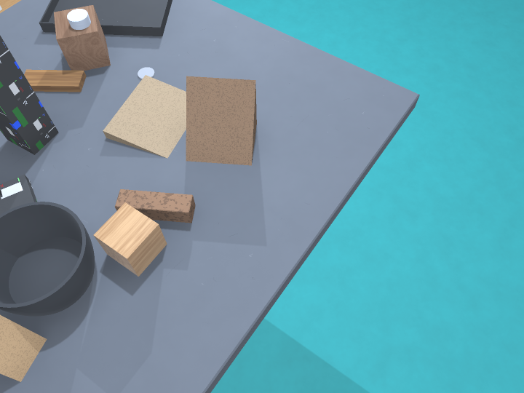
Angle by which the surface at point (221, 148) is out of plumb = 41°
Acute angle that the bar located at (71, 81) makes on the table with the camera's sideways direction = 2°
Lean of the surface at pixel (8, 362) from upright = 24°
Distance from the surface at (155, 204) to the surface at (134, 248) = 2.9 inches
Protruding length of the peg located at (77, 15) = 0.5 inches
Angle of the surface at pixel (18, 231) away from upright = 10°
